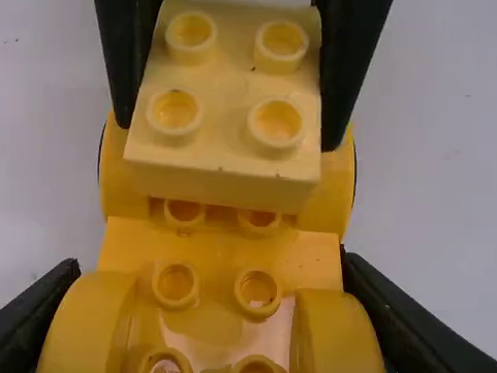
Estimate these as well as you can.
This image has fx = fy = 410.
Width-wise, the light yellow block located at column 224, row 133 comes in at 3 cm.
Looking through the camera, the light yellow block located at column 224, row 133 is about 7 cm away.
